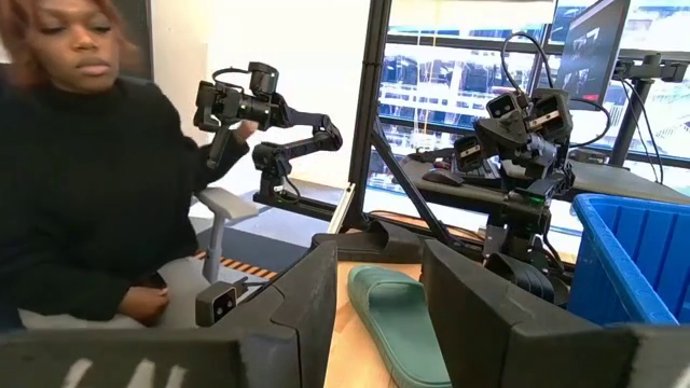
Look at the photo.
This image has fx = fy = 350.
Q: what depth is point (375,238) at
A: 0.71 metres
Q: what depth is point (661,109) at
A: 2.77 metres
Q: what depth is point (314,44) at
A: 2.43 metres
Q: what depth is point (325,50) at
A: 2.44 metres
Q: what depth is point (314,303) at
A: 0.07 metres
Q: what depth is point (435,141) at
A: 3.24 metres
